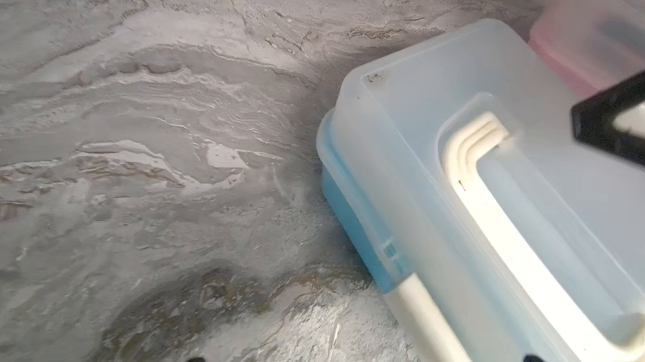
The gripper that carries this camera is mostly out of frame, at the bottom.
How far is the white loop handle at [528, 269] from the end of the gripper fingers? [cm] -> 8.7 cm
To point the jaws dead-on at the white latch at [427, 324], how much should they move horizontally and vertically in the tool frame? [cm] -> right by 3.0 cm, down by 6.0 cm
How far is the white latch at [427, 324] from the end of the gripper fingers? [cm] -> 8.5 cm
